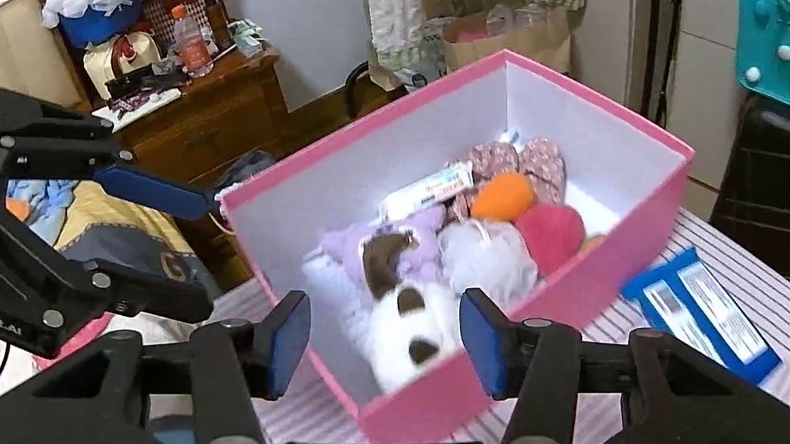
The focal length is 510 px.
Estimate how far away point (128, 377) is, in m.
0.079
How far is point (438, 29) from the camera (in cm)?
130.4
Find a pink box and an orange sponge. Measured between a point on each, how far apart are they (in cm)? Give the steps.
Pink box: pixel (627, 169), depth ≈ 36.7 cm
Orange sponge: pixel (506, 197), depth ≈ 38.1 cm
Offset across the image ≈ 10.1 cm
Depth offset = 38.1 − 36.7 = 1.4 cm
Straight-line distance = √(offset across the image² + depth offset²) = √(10.1² + 1.4²) = 10.2 cm
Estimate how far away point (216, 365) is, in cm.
8.8
